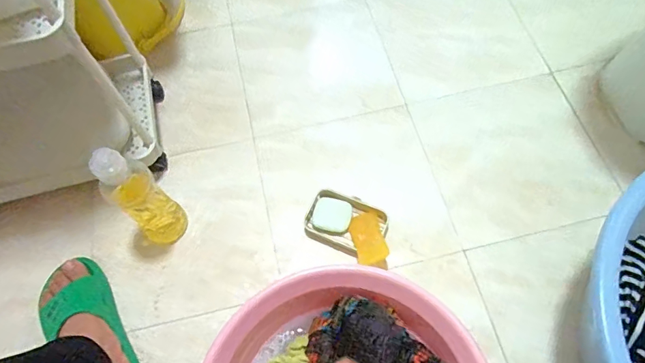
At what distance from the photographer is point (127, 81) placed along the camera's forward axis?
822mm

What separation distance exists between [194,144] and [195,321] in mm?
319

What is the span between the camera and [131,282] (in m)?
0.709

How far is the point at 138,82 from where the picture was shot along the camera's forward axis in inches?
32.18

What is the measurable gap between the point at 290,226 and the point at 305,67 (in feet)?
1.150

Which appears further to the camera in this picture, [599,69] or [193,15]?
[193,15]

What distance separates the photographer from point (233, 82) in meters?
0.880

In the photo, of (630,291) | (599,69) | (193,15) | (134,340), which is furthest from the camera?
(193,15)

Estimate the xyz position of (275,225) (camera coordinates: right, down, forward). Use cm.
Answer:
(-8.0, 7.5, 74.9)

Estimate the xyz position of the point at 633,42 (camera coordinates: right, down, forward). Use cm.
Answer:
(56.9, -25.4, 80.3)

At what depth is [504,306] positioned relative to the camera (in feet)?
2.214

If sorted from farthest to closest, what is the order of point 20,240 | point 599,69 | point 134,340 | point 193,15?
point 193,15
point 599,69
point 20,240
point 134,340

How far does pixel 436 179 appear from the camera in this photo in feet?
2.495

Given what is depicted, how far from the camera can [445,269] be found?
0.710m

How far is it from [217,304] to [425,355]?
1.069 ft

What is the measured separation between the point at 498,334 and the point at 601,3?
652 millimetres

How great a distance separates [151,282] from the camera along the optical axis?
0.708m

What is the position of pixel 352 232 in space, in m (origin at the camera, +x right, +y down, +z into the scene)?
(0.050, 0.083, 0.717)

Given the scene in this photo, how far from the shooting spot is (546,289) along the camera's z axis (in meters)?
0.670

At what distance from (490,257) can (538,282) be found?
7.8cm

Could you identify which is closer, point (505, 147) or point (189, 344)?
point (189, 344)

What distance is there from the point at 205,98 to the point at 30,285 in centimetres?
44.7

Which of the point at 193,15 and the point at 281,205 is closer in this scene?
the point at 281,205
